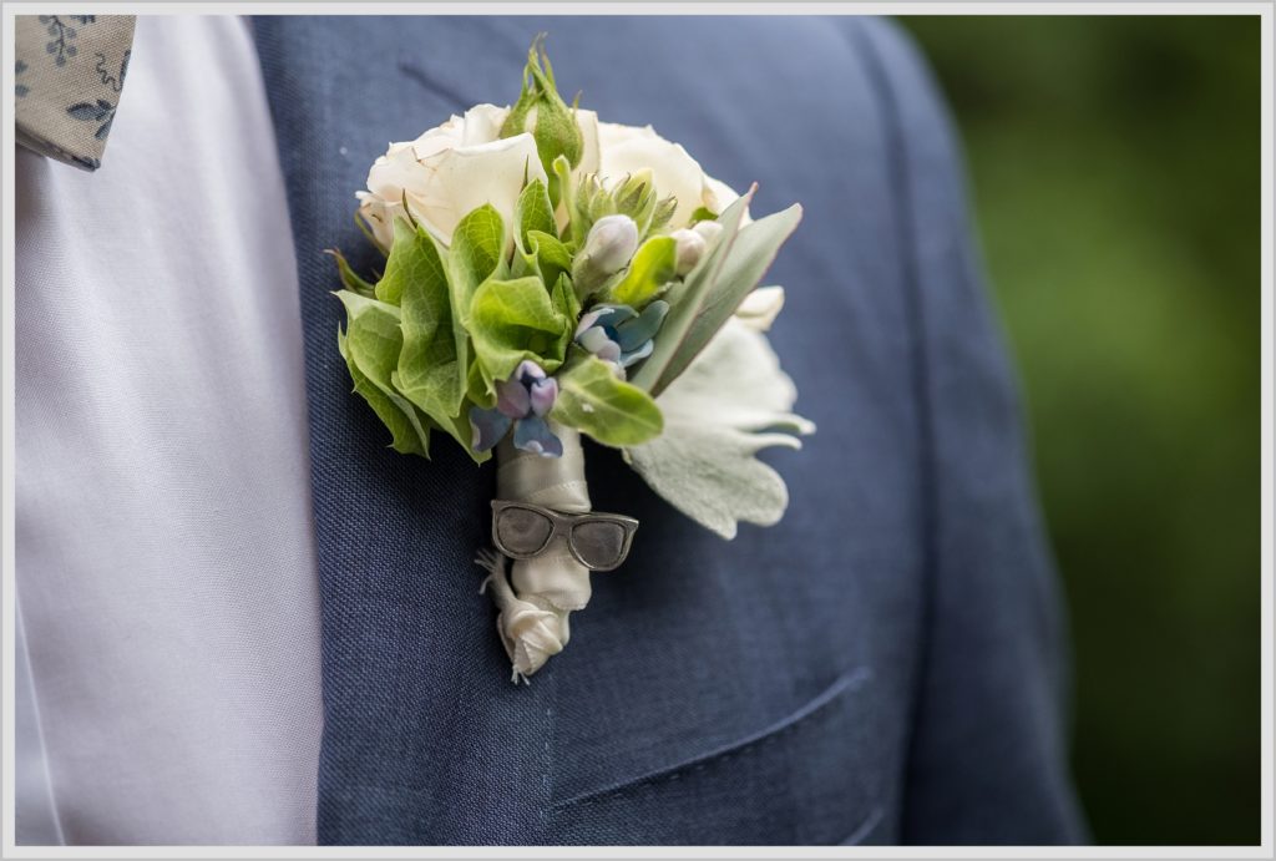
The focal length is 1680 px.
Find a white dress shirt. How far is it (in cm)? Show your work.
Position in the image: (168, 470)
Edges: (162, 840), (168, 23)
Span in pixels = √((168 - 162)² + (840 - 23)²) = 817 px
True span ≈ 14.7 cm
Distance = focal length · true span / span in pixels = 1680 · 14.7 / 817 = 30.2 cm
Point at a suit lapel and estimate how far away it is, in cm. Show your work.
Position in the image: (389, 507)
Edges: (319, 23), (440, 840)
Span in pixels = √((440 - 319)² + (840 - 23)²) = 826 px
True span ≈ 15.2 cm
Distance = focal length · true span / span in pixels = 1680 · 15.2 / 826 = 30.9 cm
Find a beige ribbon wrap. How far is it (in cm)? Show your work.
Position in the image: (545, 573)
Edges: (525, 680), (552, 425)
Span in pixels = √((552 - 525)² + (680 - 425)²) = 256 px
True span ≈ 4.6 cm
Distance = focal length · true span / span in pixels = 1680 · 4.6 / 256 = 30.2 cm
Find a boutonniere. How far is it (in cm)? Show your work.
Position in the image: (568, 335)
Edges: (486, 106), (634, 535)
Span in pixels = √((634 - 486)² + (535 - 106)²) = 454 px
True span ≈ 7.9 cm
Distance = focal length · true span / span in pixels = 1680 · 7.9 / 454 = 29.2 cm
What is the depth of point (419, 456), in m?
0.313
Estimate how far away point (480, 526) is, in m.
0.316
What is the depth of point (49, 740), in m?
0.296
